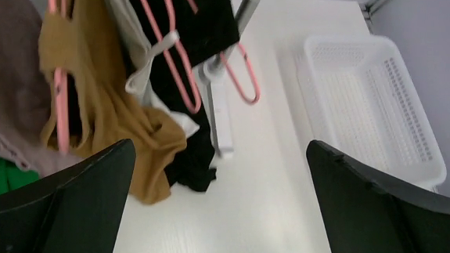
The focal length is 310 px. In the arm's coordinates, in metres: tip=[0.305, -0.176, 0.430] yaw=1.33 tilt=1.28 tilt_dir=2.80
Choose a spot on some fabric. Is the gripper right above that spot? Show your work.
Fabric: at (2, 5)
Going straight down, the gripper lands at: (144, 212)
Error right in the image ~ -0.233 m
Error up in the image ~ 0.250 m
Image right, in the arm's axes = (cos(yaw), sin(yaw)) = (cos(1.33), sin(1.33)) = (0.238, 0.971)
Image up, in the arm's axes = (-sin(yaw), cos(yaw)) = (-0.971, 0.238)
Move = error right * image right + error up * image up = -0.233 * (0.238, 0.971) + 0.250 * (-0.971, 0.238) = (-0.298, -0.167) m
Goal = tip + move = (0.305, -0.176) + (-0.298, -0.167) = (0.007, -0.343) m
Distance to move = sqrt((-0.298)**2 + (-0.167)**2) = 0.342 m
Lined up (within 0.02 m)? 0.342 >= 0.02, so no
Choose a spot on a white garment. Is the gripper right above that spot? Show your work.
White garment: at (140, 62)
Going straight down, the gripper lands at: (144, 212)
Error right in the image ~ -0.043 m
Error up in the image ~ 0.174 m
Image right, in the arm's axes = (cos(yaw), sin(yaw)) = (cos(1.33), sin(1.33)) = (0.238, 0.971)
Image up, in the arm's axes = (-sin(yaw), cos(yaw)) = (-0.971, 0.238)
Move = error right * image right + error up * image up = -0.043 * (0.238, 0.971) + 0.174 * (-0.971, 0.238) = (-0.179, 0.000) m
Goal = tip + move = (0.305, -0.176) + (-0.179, 0.000) = (0.126, -0.176) m
Distance to move = sqrt((-0.179)**2 + 0.000**2) = 0.179 m
Lined up (within 0.02 m)? 0.179 >= 0.02, so no
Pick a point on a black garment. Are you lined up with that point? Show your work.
Black garment: at (207, 32)
Going straight down, the gripper lands at: (144, 212)
Error right in the image ~ 0.017 m
Error up in the image ~ 0.153 m
Image right, in the arm's axes = (cos(yaw), sin(yaw)) = (cos(1.33), sin(1.33)) = (0.238, 0.971)
Image up, in the arm's axes = (-sin(yaw), cos(yaw)) = (-0.971, 0.238)
Move = error right * image right + error up * image up = 0.017 * (0.238, 0.971) + 0.153 * (-0.971, 0.238) = (-0.145, 0.053) m
Goal = tip + move = (0.305, -0.176) + (-0.145, 0.053) = (0.160, -0.123) m
Distance to move = sqrt((-0.145)**2 + 0.053**2) = 0.154 m
Lined up (within 0.02 m)? 0.154 >= 0.02, so no
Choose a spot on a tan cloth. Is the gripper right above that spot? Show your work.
Tan cloth: at (152, 131)
Going straight down, the gripper lands at: (144, 212)
Error right in the image ~ -0.007 m (measured parallel to the ground, though from here the point appears right of the landing spot)
Error up in the image ~ 0.129 m
Image right, in the arm's axes = (cos(yaw), sin(yaw)) = (cos(1.33), sin(1.33)) = (0.238, 0.971)
Image up, in the arm's axes = (-sin(yaw), cos(yaw)) = (-0.971, 0.238)
Move = error right * image right + error up * image up = -0.007 * (0.238, 0.971) + 0.129 * (-0.971, 0.238) = (-0.127, 0.024) m
Goal = tip + move = (0.305, -0.176) + (-0.127, 0.024) = (0.178, -0.152) m
Distance to move = sqrt((-0.127)**2 + 0.024**2) = 0.129 m
Lined up (within 0.02 m)? 0.129 >= 0.02, so no
